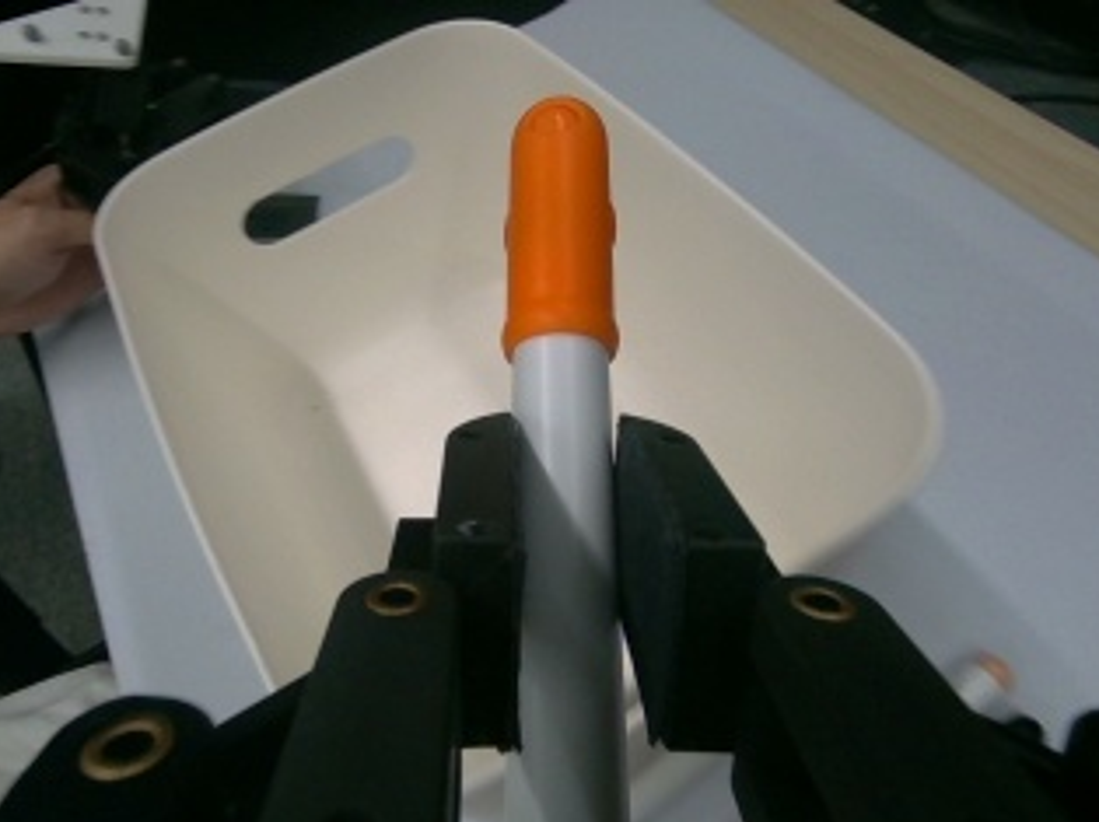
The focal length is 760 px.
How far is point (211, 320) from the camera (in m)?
0.337
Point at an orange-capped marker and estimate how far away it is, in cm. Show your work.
Location: (558, 225)
Edge pixels: (509, 229), (614, 226)
Size in pixels = √((614 − 509)² + (229 − 226)²) = 105 px
True size ≈ 1.8 cm
Distance = focal length × true size / size in pixels = 760 × 1.8 / 105 = 13.0 cm
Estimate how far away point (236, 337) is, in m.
0.353
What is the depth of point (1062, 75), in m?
1.444
